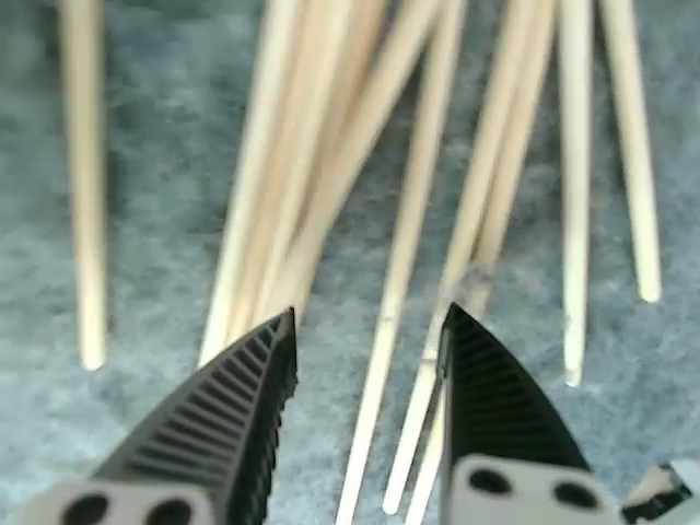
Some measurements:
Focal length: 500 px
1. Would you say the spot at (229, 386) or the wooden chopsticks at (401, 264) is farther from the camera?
the wooden chopsticks at (401, 264)
